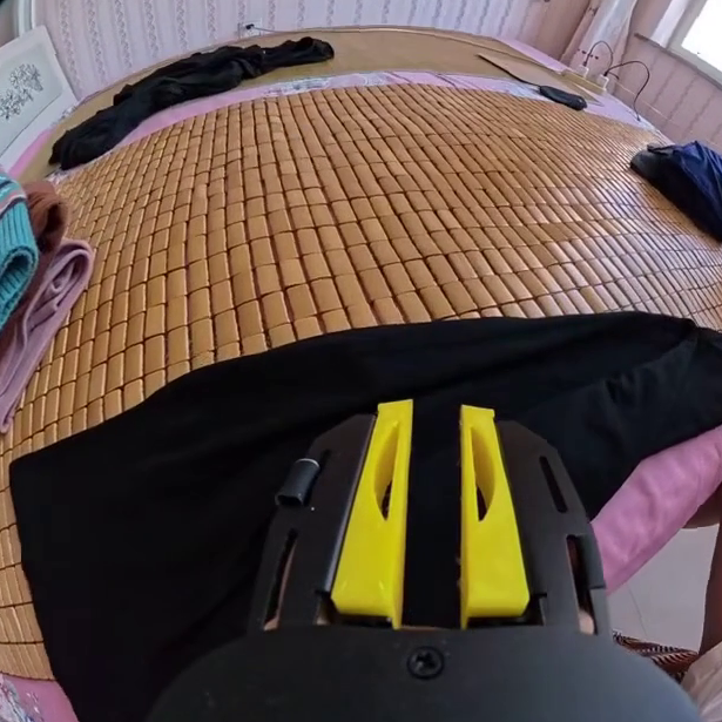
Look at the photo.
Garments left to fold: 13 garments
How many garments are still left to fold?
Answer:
13 garments
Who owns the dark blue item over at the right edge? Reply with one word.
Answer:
Unknown
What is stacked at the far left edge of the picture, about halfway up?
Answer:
Folded knitwear or fabric
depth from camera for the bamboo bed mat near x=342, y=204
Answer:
415 mm
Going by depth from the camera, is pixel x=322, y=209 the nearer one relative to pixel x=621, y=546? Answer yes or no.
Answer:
no
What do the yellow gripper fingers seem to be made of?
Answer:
They seem to be made of plastic.
